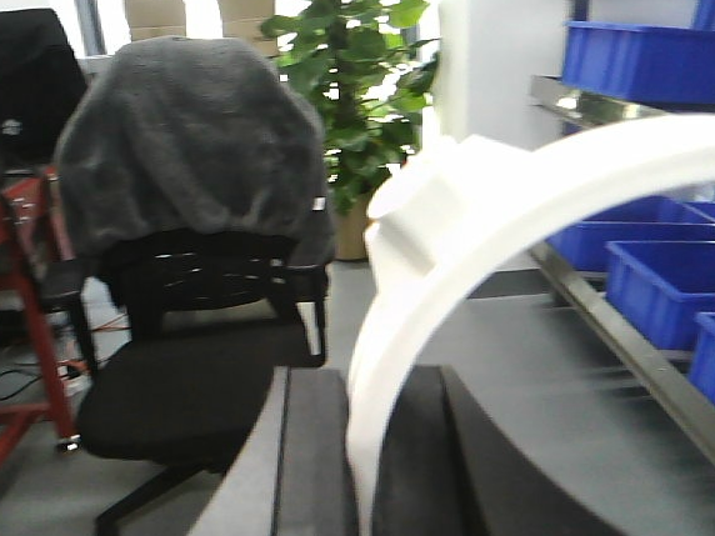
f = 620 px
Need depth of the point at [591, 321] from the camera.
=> about 5.6 ft
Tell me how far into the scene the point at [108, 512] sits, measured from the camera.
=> about 4.8 ft
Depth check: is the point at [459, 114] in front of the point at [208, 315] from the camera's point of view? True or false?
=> false
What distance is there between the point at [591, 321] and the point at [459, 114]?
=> about 3.0 ft
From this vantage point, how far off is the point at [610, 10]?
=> about 6.4 ft
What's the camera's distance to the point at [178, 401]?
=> about 4.3 ft
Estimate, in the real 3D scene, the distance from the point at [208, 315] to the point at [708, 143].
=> about 5.5 ft
